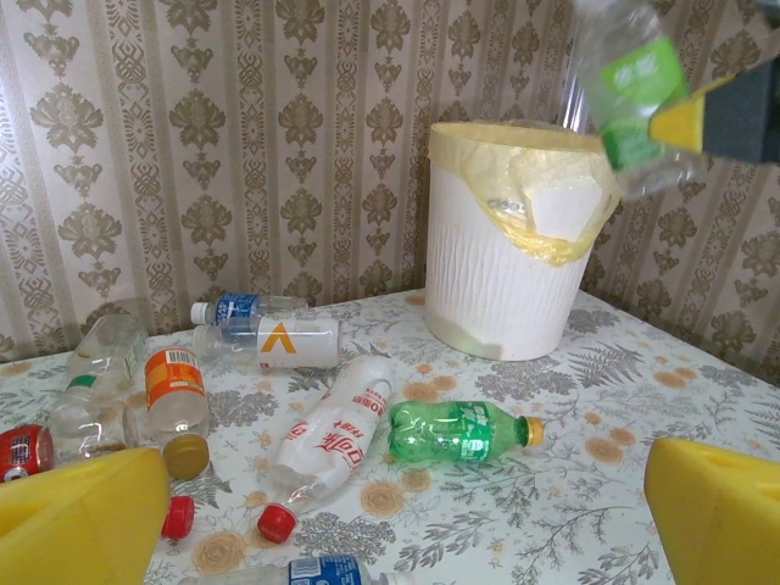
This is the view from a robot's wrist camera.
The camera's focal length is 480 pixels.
<question>Would it be wrong to deny that the green bottle near (445, 432) is to the right of the loose-looking red cap near (277, 523), from the camera's perspective?</question>
<answer>yes</answer>
<question>Which side of the loose-looking red cap near (277, 523) is its far side from the gripper, right or left, as the camera sees it?</question>
<answer>left</answer>
